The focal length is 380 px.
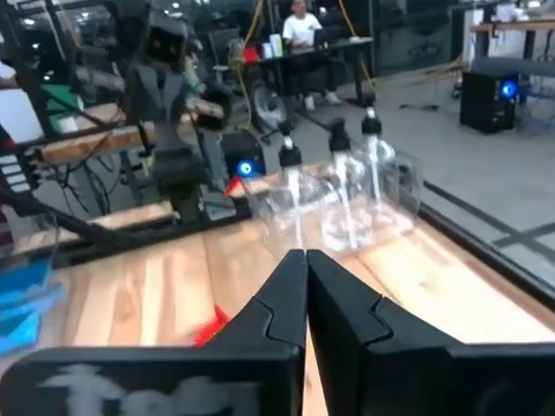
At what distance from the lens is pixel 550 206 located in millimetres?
2121

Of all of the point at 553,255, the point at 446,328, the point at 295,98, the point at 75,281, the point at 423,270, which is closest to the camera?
the point at 446,328

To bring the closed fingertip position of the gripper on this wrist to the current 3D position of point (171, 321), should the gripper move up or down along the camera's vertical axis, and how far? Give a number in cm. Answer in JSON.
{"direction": "down", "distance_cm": 12.9}

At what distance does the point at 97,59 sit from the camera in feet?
1.326

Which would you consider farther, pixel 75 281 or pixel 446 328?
pixel 75 281

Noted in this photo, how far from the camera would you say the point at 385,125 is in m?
3.931

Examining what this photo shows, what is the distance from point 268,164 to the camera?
3370mm

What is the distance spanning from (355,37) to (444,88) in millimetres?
1317

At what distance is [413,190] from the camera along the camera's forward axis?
0.562 m

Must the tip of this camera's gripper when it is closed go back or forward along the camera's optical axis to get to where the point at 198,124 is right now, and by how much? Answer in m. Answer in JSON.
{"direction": "forward", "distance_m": 0.378}

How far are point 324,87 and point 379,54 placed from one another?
884 millimetres

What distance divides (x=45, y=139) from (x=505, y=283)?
179.5 cm

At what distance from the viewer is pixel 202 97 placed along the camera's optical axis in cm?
46.9

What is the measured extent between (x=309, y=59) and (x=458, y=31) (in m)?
2.084

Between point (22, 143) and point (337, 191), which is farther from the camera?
point (22, 143)

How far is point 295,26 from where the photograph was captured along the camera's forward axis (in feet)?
14.293

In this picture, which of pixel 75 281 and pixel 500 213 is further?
pixel 500 213

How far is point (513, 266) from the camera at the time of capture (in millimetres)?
459

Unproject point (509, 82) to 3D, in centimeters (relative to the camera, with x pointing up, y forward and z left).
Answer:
(105.3, 311.4, -194.5)

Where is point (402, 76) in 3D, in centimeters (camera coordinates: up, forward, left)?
(175.9, 499.5, -168.1)

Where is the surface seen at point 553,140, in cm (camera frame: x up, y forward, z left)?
(53.6, 293.6, -218.2)

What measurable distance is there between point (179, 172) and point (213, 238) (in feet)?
0.425

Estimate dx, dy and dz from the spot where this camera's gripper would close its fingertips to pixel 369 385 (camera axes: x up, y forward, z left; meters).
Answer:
(-0.011, -0.049, -0.005)

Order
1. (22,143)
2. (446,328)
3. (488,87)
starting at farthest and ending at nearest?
(488,87) → (22,143) → (446,328)

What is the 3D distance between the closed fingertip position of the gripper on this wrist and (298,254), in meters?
0.012

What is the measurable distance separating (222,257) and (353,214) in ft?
0.725

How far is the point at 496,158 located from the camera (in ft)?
9.200
